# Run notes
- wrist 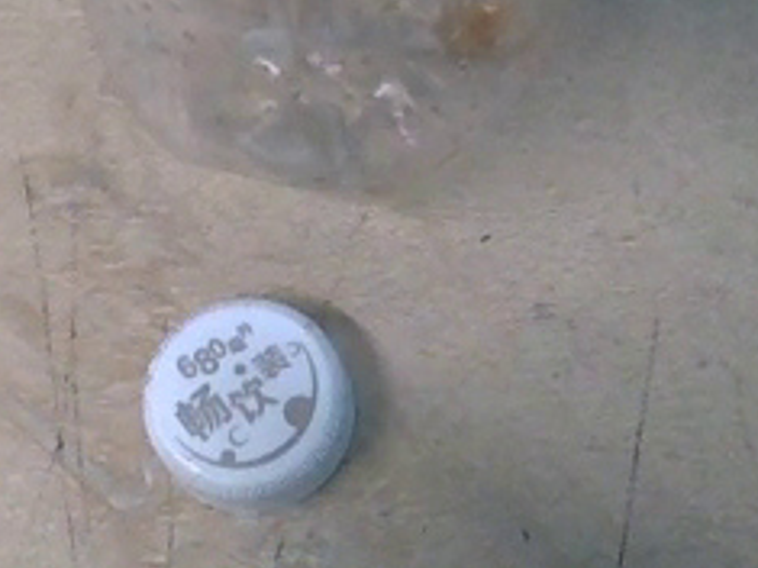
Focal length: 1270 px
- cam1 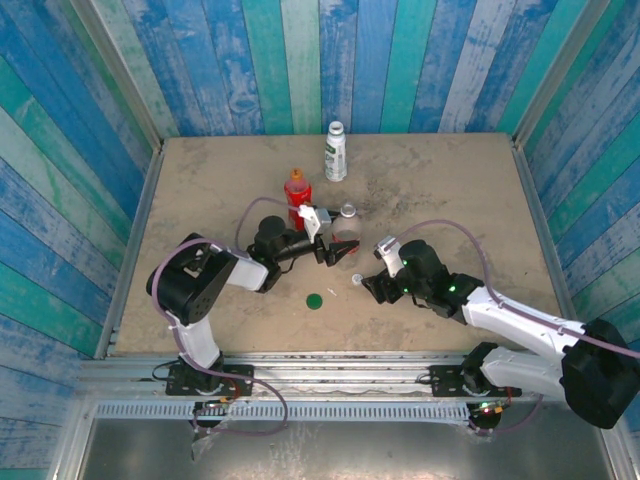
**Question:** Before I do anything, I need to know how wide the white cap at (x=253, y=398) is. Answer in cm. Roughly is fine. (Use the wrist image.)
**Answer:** 3

